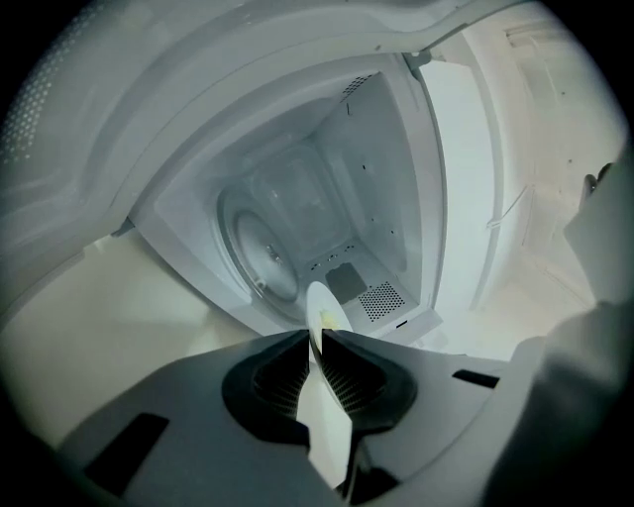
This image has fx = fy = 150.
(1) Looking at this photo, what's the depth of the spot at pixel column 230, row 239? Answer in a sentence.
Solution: Seen from the camera, the spot at pixel column 230, row 239 lies at a depth of 138 mm.
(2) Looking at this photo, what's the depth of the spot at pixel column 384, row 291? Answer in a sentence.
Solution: Seen from the camera, the spot at pixel column 384, row 291 lies at a depth of 262 mm.
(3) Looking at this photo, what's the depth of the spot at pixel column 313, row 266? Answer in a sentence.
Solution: Seen from the camera, the spot at pixel column 313, row 266 lies at a depth of 410 mm.
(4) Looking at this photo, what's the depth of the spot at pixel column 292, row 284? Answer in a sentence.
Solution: Seen from the camera, the spot at pixel column 292, row 284 lies at a depth of 263 mm.
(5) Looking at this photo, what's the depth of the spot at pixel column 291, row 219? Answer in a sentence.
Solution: Seen from the camera, the spot at pixel column 291, row 219 lies at a depth of 363 mm.
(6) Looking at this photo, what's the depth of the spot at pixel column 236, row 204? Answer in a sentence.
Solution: Seen from the camera, the spot at pixel column 236, row 204 lies at a depth of 196 mm.
